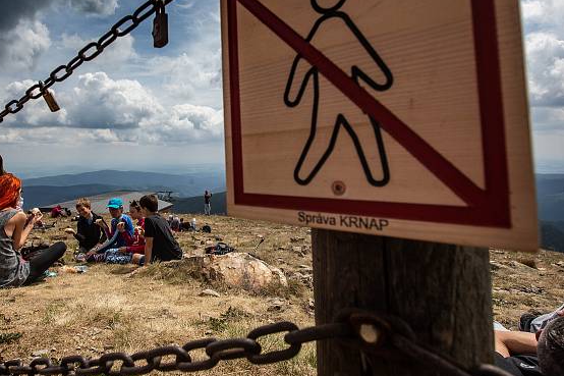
From the rock on ground at (239, 271), how far is the woman with red hair at (6, 239)?
(A) 0.91 m
(B) 3.77 m
(C) 1.85 m
C
Hey, which is nearer the camera, the spot at (363, 156) or the woman with red hair?
(A) the spot at (363, 156)
(B) the woman with red hair
A
What's the camera depth reading for the rock on ground at (239, 271)?
(A) 3.76 m
(B) 1.96 m
(C) 7.21 m
(D) 13.81 m
A
Tell me the distance between the camera and the spot at (243, 17).
(A) 0.85 m
(B) 1.31 m
B
What's the range from the camera to the spot at (436, 89)?
(A) 0.58 m
(B) 2.02 m
(C) 1.09 m
C
